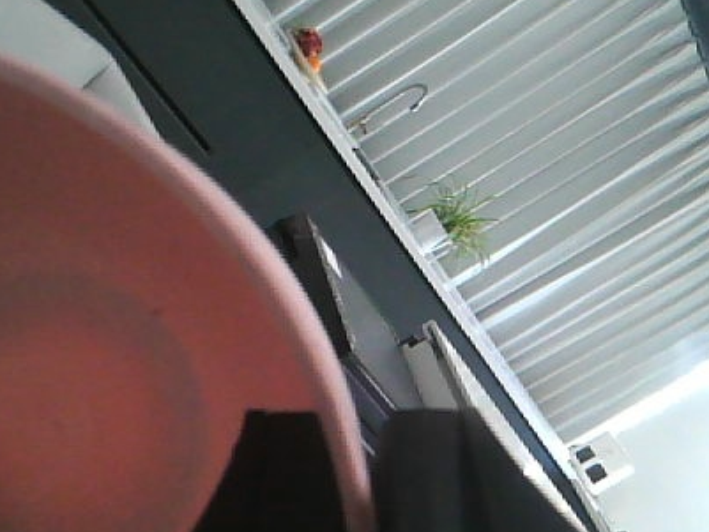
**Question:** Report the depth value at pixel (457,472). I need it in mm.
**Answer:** 102

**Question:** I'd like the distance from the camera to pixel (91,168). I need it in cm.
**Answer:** 13.7

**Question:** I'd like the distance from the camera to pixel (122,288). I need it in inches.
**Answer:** 6.4

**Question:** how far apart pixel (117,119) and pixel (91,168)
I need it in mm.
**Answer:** 23

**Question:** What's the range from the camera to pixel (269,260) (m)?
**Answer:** 0.115

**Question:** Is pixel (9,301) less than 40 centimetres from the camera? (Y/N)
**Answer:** Y

